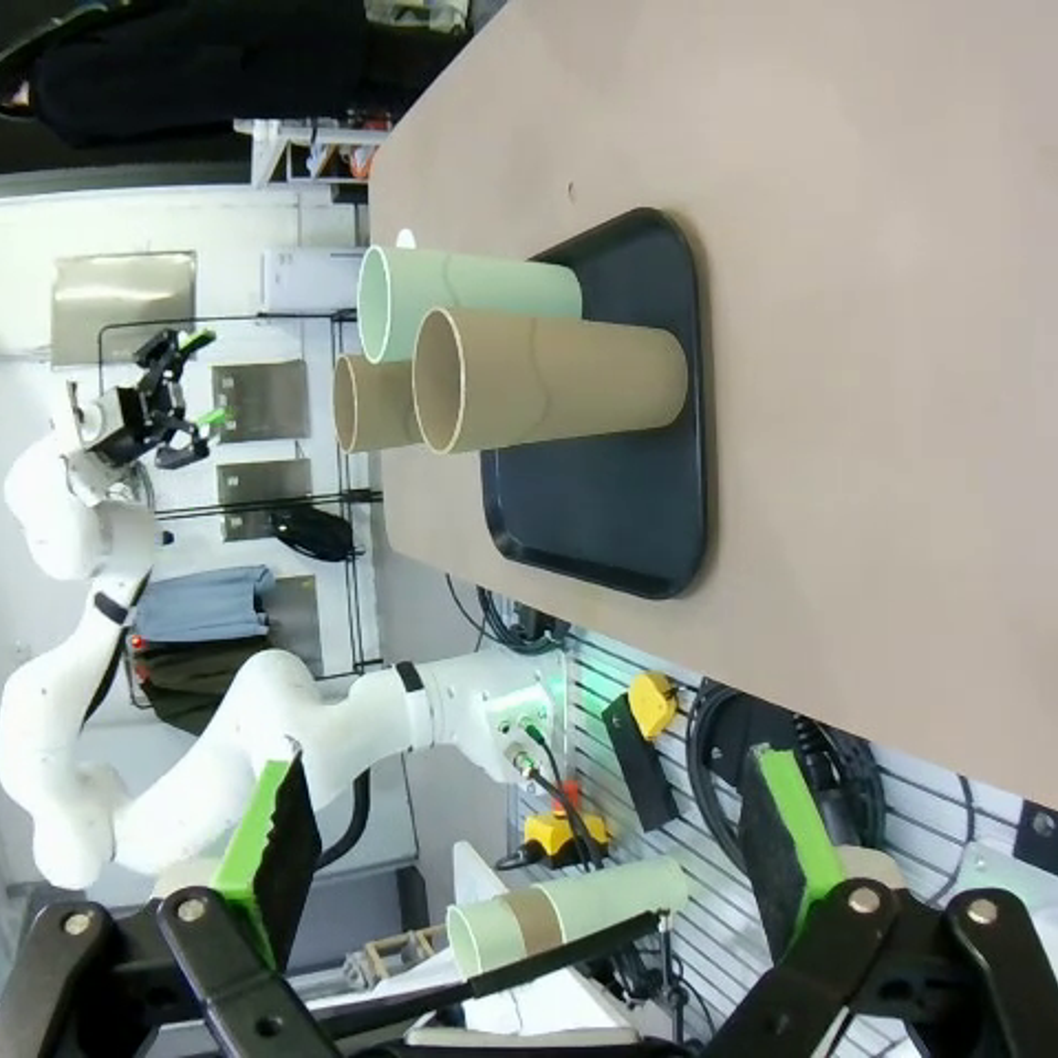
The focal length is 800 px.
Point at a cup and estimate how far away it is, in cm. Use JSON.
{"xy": [406, 285], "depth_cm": 52.4}
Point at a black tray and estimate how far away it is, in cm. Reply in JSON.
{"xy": [607, 512], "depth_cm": 60.3}
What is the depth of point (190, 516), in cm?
405.9
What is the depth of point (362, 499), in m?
4.352
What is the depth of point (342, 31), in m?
1.921
